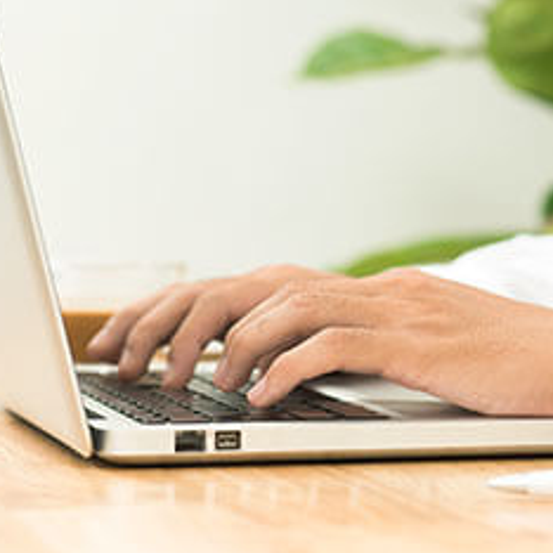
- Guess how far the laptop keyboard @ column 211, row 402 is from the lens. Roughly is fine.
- That's 0.98 meters.
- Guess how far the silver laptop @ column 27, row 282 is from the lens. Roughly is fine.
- That's 0.87 meters.
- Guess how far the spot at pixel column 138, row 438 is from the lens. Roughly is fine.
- That's 0.88 meters.
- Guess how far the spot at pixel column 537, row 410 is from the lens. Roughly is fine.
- That's 0.95 meters.
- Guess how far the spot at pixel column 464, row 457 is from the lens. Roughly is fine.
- That's 0.93 meters.
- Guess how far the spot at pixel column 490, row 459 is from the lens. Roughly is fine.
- That's 0.93 meters.
